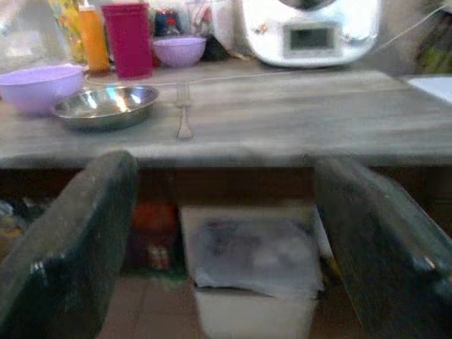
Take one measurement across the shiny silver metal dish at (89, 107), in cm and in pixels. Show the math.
Real size ≈ 14.4 cm
Edges: (54, 107), (152, 107)
Size in pixels = 152 − 54 = 98 px
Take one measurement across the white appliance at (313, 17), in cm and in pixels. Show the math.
Real size ≈ 27.4 cm
Edges: (243, 17), (379, 17)
Size in pixels = 379 − 243 = 136 px
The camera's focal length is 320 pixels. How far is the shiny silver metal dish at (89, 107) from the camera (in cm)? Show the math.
Depth = focal length × real size / size in pixels = 320 × 14.4 / 98 = 47.0 cm
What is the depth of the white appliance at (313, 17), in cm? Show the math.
Depth = focal length × real size / size in pixels = 320 × 27.4 / 136 = 64.5 cm
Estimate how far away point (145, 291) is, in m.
1.02
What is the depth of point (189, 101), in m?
0.52
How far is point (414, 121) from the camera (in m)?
0.39
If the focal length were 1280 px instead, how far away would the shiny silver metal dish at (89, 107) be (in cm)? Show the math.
Depth = focal length × real size / size in pixels = 1280 × 14.4 / 98 = 188.1 cm
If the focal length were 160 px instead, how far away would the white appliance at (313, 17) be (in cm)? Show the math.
Depth = focal length × real size / size in pixels = 160 × 27.4 / 136 = 32.2 cm
